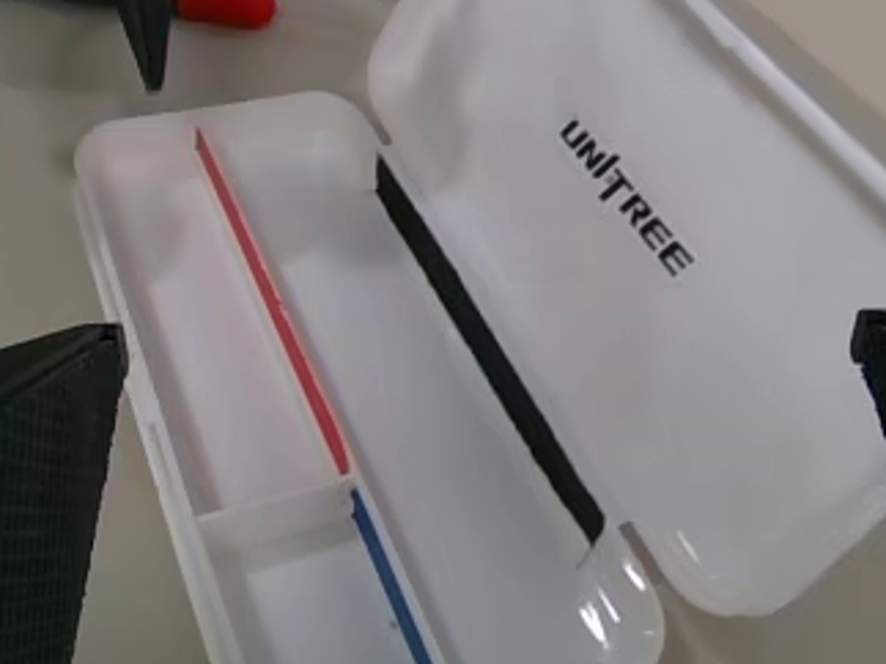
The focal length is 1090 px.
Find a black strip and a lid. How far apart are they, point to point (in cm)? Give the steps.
Black strip: at (396, 198), depth ≈ 31.8 cm
Lid: at (670, 237), depth ≈ 25.0 cm
Offset in the image plane ≈ 6.5 cm
Depth offset = 31.8 - 25.0 = 6.8 cm
Total distance = √(offset in the image plane² + depth offset²) = √(6.5² + 6.8²) = 9.4 cm
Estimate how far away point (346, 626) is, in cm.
23.2
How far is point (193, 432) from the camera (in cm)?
26.9
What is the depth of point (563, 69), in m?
0.275
